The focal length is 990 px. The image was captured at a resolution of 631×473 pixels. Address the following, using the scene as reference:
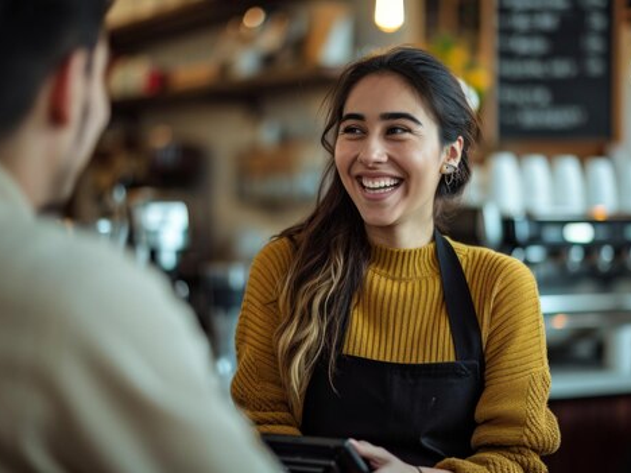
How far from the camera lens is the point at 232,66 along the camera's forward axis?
5.97 metres

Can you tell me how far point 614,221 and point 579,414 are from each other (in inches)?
26.4

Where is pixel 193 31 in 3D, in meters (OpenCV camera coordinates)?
(-0.85, -1.44, 6.96)

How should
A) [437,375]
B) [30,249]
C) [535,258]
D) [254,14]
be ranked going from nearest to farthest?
[30,249] < [437,375] < [535,258] < [254,14]

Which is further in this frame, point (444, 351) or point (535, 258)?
point (535, 258)

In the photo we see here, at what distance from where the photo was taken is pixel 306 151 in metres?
5.52

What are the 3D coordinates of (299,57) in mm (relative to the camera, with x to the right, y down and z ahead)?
(-85, -988, 5451)

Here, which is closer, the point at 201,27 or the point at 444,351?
the point at 444,351

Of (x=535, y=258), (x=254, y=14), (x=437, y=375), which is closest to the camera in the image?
(x=437, y=375)

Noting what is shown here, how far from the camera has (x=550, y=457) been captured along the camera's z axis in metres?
2.84

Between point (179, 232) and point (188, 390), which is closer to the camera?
point (188, 390)

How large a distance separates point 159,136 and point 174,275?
3405mm

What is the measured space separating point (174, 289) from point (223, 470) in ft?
9.39

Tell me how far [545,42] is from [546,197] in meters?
1.76

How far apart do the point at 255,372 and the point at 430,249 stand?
0.38 m

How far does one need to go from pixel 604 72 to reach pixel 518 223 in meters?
2.23

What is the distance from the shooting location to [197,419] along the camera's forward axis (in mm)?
750

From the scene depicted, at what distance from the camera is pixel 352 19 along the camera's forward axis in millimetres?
5336

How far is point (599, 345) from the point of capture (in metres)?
3.18

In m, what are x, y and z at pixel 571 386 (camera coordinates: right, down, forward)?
(0.75, 0.44, 2.87)

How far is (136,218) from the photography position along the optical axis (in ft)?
12.5

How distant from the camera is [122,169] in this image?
7.53 meters

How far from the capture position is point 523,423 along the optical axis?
1576 mm
